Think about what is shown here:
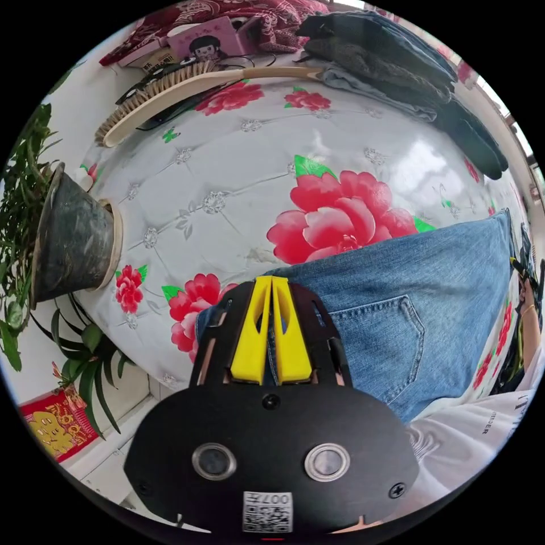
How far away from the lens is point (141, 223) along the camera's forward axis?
0.719ft

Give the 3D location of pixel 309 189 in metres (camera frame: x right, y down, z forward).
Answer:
(0.049, -0.111, 0.194)

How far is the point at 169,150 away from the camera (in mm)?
217

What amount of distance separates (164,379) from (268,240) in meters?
0.294

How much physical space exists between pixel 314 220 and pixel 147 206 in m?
0.281

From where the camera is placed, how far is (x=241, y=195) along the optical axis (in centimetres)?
20.2

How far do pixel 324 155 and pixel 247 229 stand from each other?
161mm

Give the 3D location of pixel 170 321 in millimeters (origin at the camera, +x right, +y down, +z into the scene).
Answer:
(-154, 73, 206)

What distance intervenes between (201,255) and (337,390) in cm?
21.1

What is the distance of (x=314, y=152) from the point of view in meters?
0.194

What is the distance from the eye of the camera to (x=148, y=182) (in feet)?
0.721

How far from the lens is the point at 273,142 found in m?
0.199

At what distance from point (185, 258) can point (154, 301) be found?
9.0 centimetres

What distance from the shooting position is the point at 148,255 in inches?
8.48

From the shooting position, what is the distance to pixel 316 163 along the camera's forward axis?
193 millimetres

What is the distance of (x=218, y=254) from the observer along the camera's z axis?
204 mm

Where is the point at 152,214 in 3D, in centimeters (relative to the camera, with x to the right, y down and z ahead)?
(-20.4, -10.0, 21.7)

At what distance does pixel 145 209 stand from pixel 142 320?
19.3 cm
